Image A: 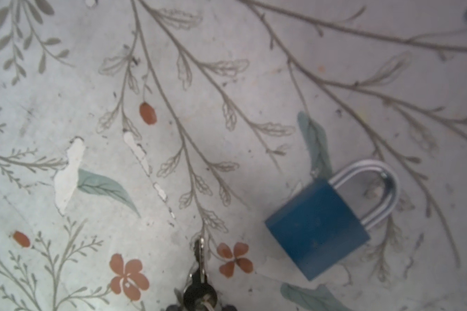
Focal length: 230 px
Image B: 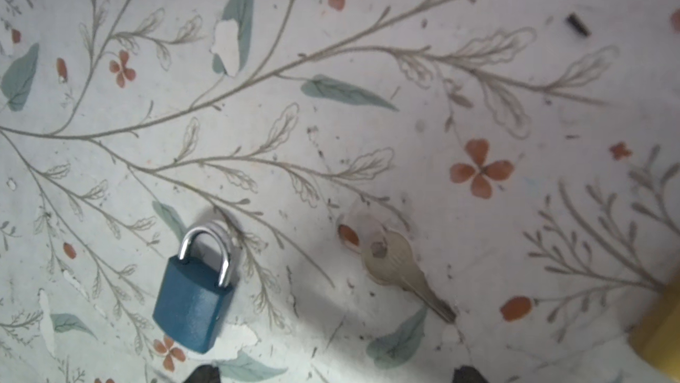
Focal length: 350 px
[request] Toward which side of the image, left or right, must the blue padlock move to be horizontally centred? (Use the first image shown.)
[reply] left
